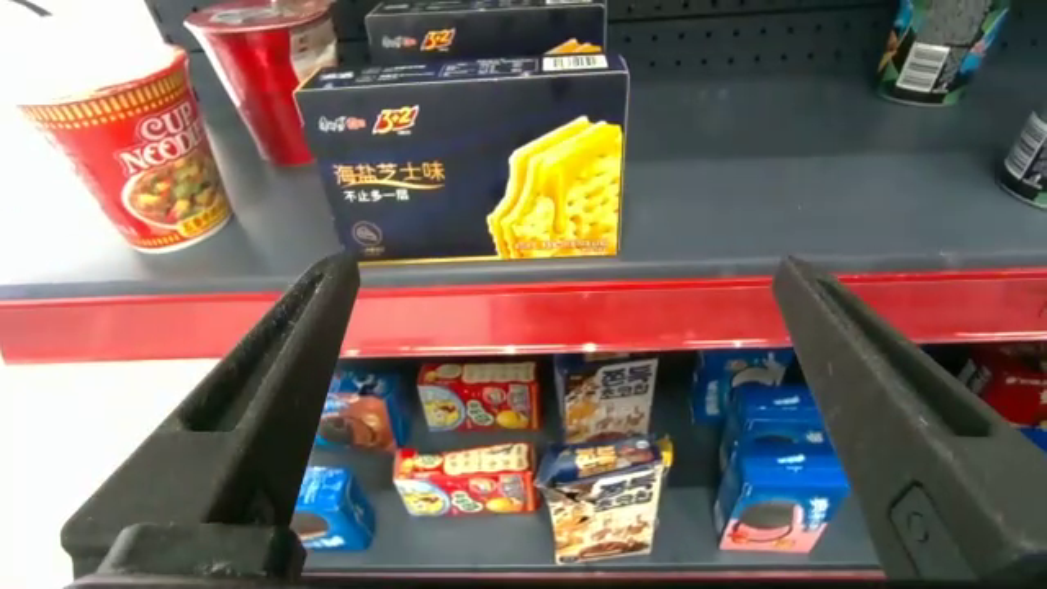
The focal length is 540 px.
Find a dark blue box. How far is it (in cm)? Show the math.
Location: (422, 31)
Endpoints: (369, 34), (606, 24)
Apparent size = √((606 − 369)² + (34 − 24)²) = 237 px
True size ≈ 13.0 cm
Distance = focal length × true size ÷ apparent size = 540 × 13.0 ÷ 237 = 29.6 cm
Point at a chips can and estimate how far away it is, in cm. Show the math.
Location: (125, 128)
Endpoints: (105, 86), (171, 249)
Apparent size = √((171 − 105)² + (249 − 86)²) = 176 px
True size ≈ 9.6 cm
Distance = focal length × true size ÷ apparent size = 540 × 9.6 ÷ 176 = 29.5 cm
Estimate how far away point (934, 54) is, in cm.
38.3
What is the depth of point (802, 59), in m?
0.455
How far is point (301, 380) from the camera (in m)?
0.097
